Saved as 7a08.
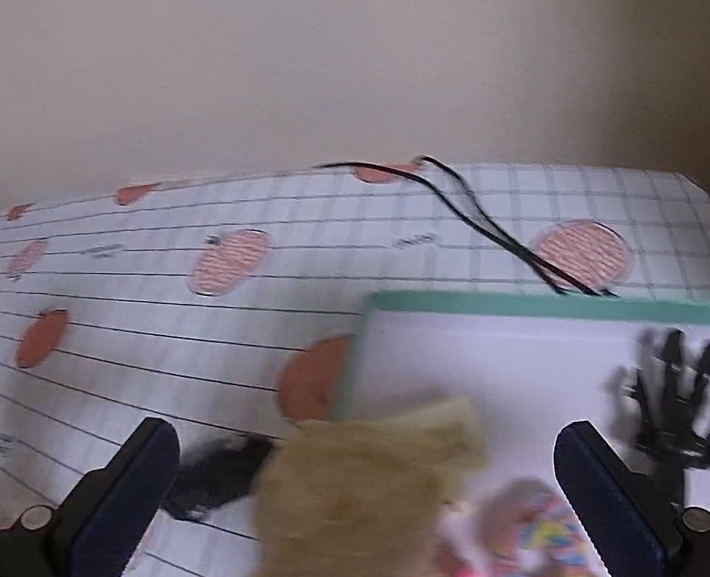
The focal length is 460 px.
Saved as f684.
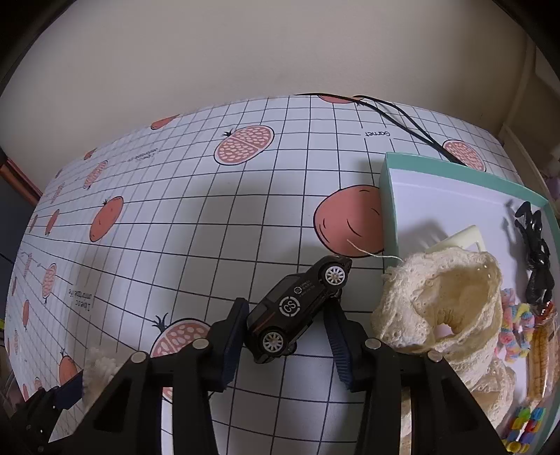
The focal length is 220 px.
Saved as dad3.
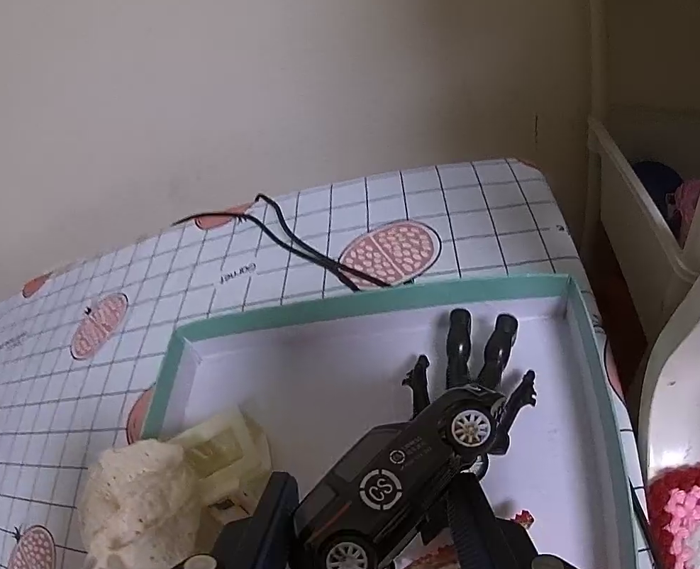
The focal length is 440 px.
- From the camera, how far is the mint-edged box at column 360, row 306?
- 23 centimetres
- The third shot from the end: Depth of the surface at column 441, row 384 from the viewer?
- 23 centimetres
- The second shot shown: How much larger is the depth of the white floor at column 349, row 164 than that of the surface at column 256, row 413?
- 7 centimetres
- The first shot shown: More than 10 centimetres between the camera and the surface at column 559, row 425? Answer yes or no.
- yes
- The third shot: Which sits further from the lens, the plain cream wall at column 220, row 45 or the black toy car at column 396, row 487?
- the plain cream wall
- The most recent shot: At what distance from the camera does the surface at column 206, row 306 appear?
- 31 centimetres
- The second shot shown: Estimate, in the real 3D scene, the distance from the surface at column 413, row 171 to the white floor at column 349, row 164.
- 6 centimetres
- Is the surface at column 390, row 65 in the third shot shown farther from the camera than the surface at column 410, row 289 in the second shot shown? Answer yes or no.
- yes
